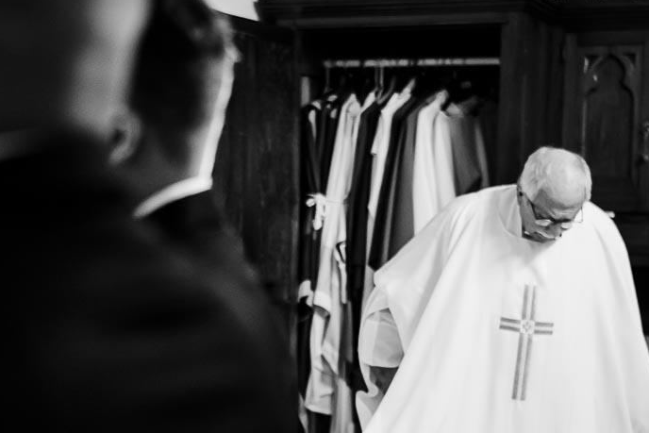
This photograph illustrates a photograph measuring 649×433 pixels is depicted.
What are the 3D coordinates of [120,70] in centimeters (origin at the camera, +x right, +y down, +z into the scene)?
(-9, -7, 62)

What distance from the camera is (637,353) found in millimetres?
3898

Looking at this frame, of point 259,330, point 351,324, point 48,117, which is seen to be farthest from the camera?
point 351,324

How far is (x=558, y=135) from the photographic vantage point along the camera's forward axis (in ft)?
15.0

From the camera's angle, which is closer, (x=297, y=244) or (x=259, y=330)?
(x=259, y=330)

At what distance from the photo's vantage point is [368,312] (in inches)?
159

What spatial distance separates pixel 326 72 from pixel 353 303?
869 millimetres

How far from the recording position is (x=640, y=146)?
4429 millimetres

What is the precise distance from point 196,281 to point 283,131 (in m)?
3.86

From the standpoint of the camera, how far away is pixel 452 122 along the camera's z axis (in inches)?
175

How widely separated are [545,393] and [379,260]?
2.94 feet

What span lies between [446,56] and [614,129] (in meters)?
0.70

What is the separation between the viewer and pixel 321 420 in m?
4.68

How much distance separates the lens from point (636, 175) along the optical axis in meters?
4.44

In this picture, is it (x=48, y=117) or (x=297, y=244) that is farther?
(x=297, y=244)

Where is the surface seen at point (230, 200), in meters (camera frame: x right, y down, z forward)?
(-0.28, -0.05, 4.10)

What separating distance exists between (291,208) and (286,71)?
45 cm

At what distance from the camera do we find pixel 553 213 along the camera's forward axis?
3629 millimetres

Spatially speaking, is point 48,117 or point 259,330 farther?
point 259,330

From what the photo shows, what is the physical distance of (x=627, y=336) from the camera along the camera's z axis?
3.91m

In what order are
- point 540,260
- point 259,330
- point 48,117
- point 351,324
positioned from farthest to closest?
point 351,324 > point 540,260 > point 259,330 > point 48,117

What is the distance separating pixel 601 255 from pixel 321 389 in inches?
44.3

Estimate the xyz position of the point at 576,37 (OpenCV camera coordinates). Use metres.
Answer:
(0.83, -0.59, 4.53)
